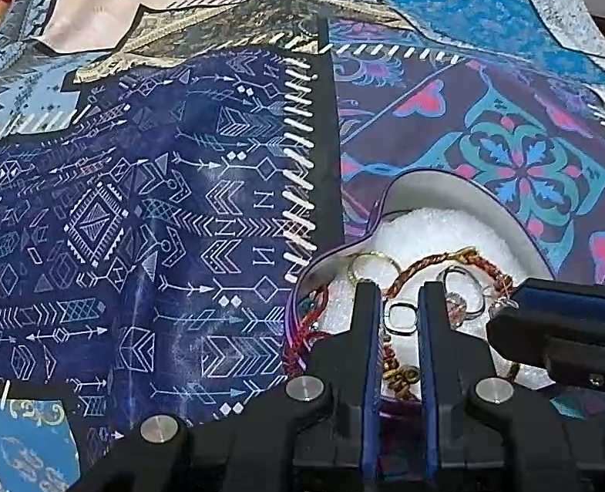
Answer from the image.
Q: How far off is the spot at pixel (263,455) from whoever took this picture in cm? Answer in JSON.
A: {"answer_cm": 7.0}
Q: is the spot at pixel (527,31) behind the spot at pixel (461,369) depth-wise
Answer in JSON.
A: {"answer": true}
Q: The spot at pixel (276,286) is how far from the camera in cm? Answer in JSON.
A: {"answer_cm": 18.1}
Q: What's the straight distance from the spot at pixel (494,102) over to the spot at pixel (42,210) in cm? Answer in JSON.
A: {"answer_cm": 24.1}
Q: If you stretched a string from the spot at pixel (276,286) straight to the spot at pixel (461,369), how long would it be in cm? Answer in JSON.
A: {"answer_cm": 10.3}
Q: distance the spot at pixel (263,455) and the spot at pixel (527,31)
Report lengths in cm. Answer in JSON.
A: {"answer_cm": 55.9}
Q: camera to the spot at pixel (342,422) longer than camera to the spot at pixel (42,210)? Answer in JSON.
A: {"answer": false}
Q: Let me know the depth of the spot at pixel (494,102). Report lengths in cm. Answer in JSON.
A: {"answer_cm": 23.9}
